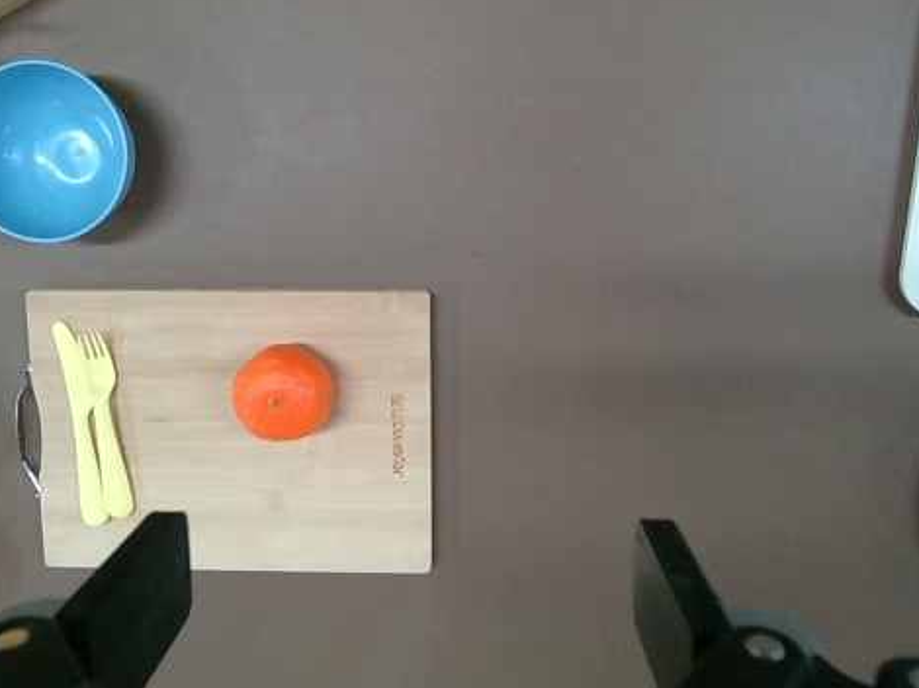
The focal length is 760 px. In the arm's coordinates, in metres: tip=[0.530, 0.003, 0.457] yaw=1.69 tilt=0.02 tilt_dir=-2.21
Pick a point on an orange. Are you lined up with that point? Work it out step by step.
Orange: pixel (284, 387)
Going straight down, the gripper lands at: (459, 309)
Offset right in the picture ~ -0.131 m
Offset up in the picture ~ -0.050 m
Picture right, in the arm's axes = (cos(yaw), sin(yaw)) = (cos(1.69), sin(1.69)) = (-0.119, 0.993)
Picture up, in the arm's axes = (-sin(yaw), cos(yaw)) = (-0.993, -0.119)
Move = offset right * picture right + offset up * picture up = -0.131 * (-0.119, 0.993) + (-0.050) * (-0.993, -0.119) = (0.065, -0.124) m
Target = tip + move = (0.530, 0.003) + (0.065, -0.124) = (0.595, -0.121) m
Distance to move = sqrt(0.065**2 + (-0.124)**2) = 0.140 m
Lined up (within 0.02 m)? 0.140 >= 0.02, so no
